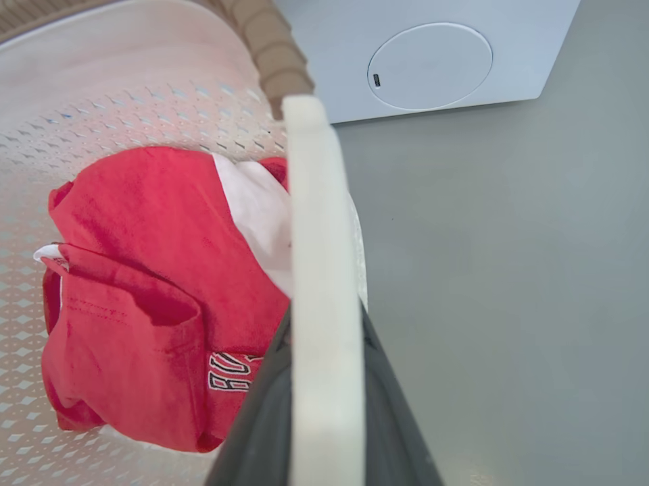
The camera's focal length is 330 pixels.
- estimated depth of the point at (140, 191): 18.8cm.
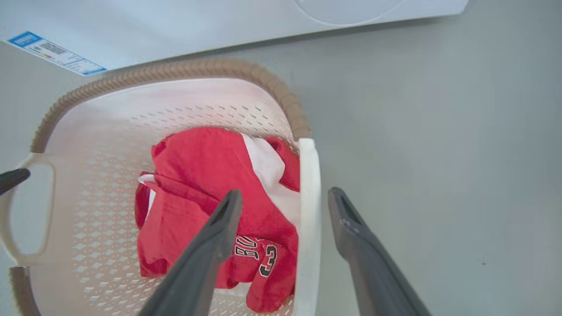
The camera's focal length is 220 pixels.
- estimated depth of the point at (135, 188): 24.0cm.
